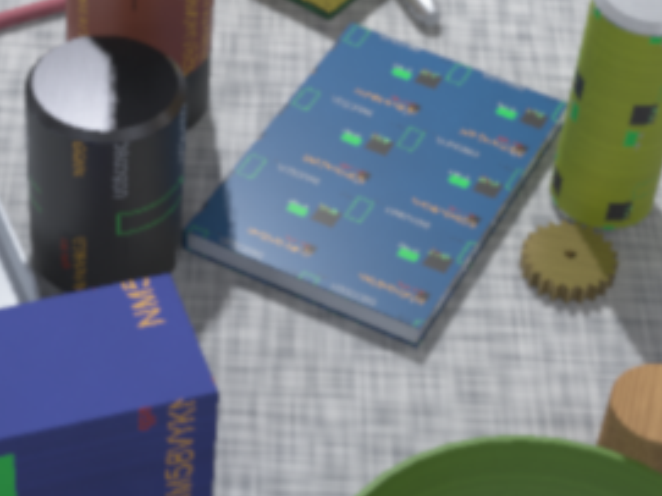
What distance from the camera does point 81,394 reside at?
807 millimetres

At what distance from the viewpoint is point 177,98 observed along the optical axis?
0.897m

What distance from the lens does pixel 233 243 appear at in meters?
0.969

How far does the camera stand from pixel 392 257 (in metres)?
0.971

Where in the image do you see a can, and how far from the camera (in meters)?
(106, 162), 0.885 meters

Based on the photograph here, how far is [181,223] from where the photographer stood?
37.89 inches

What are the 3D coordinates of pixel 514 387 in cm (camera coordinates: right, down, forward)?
(8.5, 6.5, 93.7)

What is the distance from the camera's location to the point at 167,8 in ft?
3.202

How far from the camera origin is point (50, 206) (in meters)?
0.916

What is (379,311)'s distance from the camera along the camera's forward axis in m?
0.945
